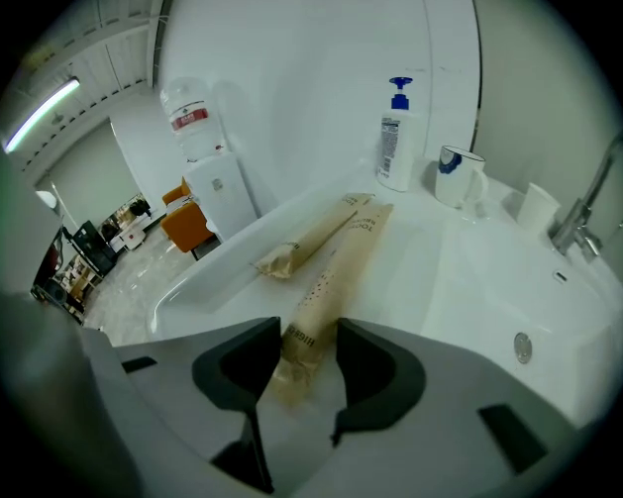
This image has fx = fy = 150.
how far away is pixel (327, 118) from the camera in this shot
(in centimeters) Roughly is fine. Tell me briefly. The camera's distance to pixel (327, 118) comes out to 34 cm.
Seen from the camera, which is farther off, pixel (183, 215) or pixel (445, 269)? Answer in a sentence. Seen from the camera, of pixel (183, 215) and pixel (445, 269) the further one is pixel (183, 215).
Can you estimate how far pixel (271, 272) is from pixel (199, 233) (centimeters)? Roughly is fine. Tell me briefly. Between pixel (199, 233) and pixel (271, 272), the distance is 150 cm.
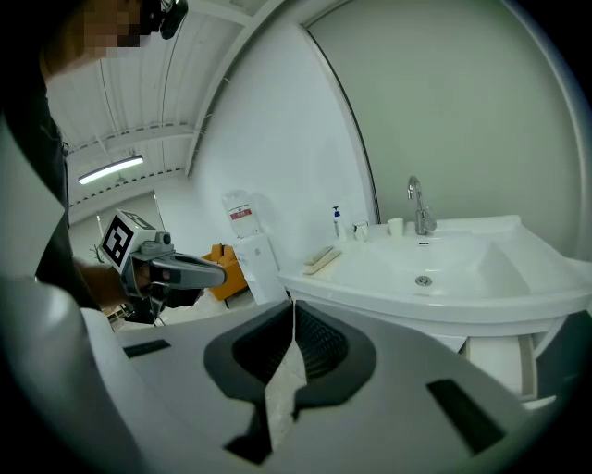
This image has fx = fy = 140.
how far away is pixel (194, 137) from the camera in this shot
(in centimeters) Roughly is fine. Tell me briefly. The camera's distance to pixel (194, 137) comes out to 184 cm.
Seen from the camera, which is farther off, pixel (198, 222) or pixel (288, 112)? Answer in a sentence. Seen from the camera, of pixel (198, 222) and pixel (288, 112) the further one is pixel (198, 222).
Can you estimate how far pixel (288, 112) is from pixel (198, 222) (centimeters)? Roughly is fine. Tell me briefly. Between pixel (198, 222) and pixel (288, 112), the distance is 345 cm.
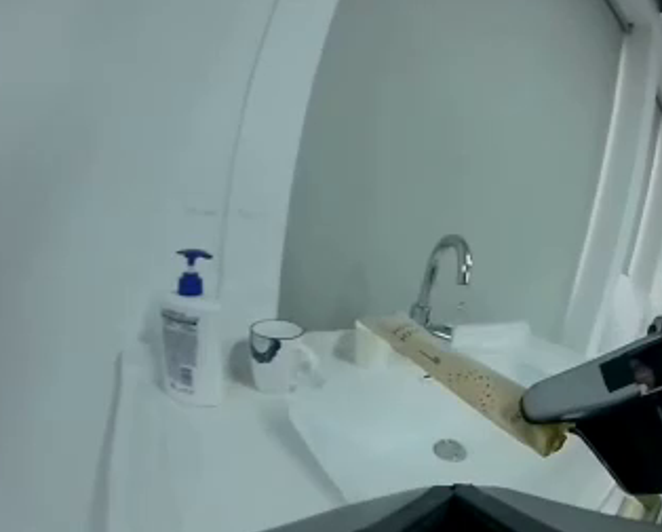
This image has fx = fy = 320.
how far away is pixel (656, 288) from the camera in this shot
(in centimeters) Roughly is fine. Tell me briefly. The camera's distance to pixel (656, 288) comes out to 195 cm.
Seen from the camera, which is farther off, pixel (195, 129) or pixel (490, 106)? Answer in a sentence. Seen from the camera, of pixel (195, 129) and pixel (490, 106) the further one is pixel (490, 106).
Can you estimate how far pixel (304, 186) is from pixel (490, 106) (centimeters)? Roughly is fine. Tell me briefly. Between pixel (490, 106) and pixel (304, 186), the distance is 65 cm.
